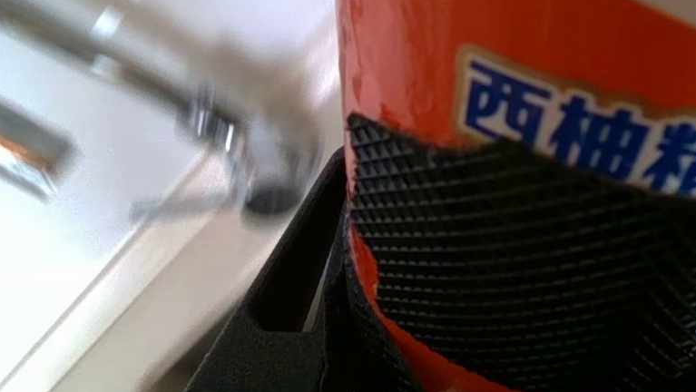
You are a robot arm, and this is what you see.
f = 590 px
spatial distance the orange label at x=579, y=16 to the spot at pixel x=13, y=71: 19.4 inches
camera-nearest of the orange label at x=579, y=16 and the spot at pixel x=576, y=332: the orange label at x=579, y=16
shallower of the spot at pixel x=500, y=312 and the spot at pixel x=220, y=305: the spot at pixel x=500, y=312
